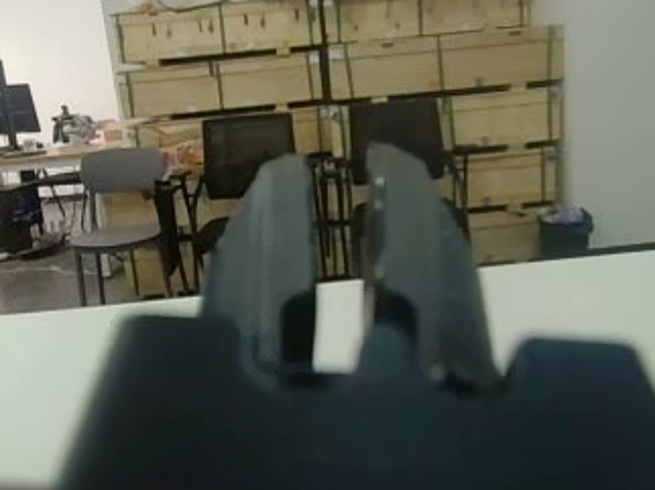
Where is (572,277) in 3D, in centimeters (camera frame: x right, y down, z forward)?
(26.6, 3.5, 64.9)

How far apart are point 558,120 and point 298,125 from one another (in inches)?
48.20

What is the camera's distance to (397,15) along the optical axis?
2.746 m

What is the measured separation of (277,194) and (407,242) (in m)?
0.023

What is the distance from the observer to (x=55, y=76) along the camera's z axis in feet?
15.380

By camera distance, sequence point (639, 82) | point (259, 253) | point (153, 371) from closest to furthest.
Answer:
point (153, 371)
point (259, 253)
point (639, 82)

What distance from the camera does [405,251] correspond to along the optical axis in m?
0.082

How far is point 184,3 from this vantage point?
291.0 cm

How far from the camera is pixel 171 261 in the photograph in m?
2.647

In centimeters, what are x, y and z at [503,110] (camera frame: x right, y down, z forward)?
(81.6, -62.4, 274.2)

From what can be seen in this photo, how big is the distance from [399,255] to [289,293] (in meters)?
0.016

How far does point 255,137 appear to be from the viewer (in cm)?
265.8

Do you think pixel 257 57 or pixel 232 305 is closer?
pixel 232 305

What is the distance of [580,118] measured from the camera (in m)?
2.609

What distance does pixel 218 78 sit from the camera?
293.1 centimetres

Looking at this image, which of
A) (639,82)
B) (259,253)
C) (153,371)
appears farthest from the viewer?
(639,82)

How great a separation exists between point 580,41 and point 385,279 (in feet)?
9.111

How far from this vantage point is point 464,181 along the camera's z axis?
2858 millimetres

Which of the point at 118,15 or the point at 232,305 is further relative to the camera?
the point at 118,15

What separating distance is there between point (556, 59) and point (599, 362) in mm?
2854

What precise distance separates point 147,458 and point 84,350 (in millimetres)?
575

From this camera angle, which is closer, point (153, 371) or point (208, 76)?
point (153, 371)

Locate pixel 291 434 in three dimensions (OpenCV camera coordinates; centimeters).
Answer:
(-0.3, 1.7, 5.4)
